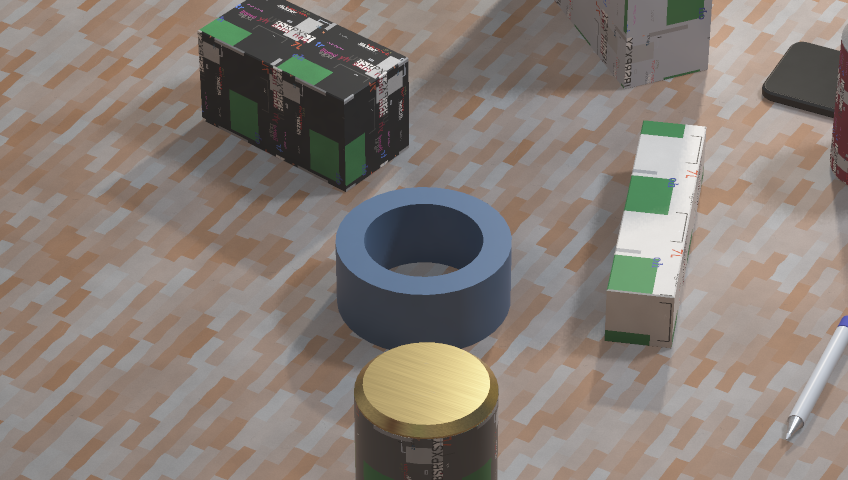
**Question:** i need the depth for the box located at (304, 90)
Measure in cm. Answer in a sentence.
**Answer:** The distance from the camera to the box located at (304, 90) is 209 centimeters.

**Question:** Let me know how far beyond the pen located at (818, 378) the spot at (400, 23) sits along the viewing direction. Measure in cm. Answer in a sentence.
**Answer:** The front-to-back separation from the pen located at (818, 378) back to the spot at (400, 23) is 33 centimeters.

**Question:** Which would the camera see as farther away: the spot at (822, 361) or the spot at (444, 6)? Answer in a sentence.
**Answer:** Of the two, the spot at (822, 361) and the spot at (444, 6), the farther is the spot at (444, 6).

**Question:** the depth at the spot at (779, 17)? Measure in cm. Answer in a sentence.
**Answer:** The distance between the lens and the spot at (779, 17) is 228 centimeters.

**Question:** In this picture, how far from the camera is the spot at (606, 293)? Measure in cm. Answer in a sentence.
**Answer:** The range from the camera to the spot at (606, 293) is 202 centimeters.

